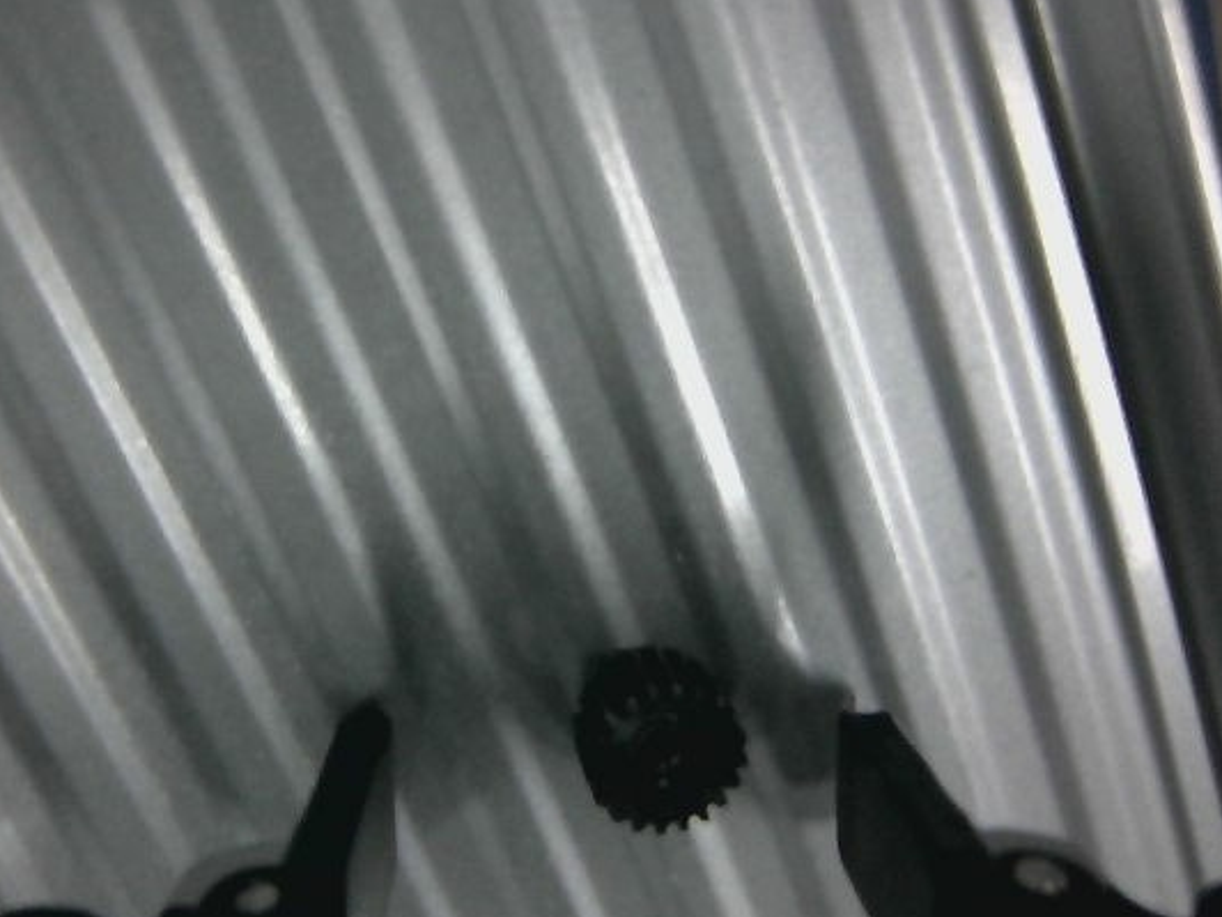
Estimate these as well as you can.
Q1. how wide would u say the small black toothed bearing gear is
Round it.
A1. 2 cm

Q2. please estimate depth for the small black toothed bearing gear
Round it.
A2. 14 cm

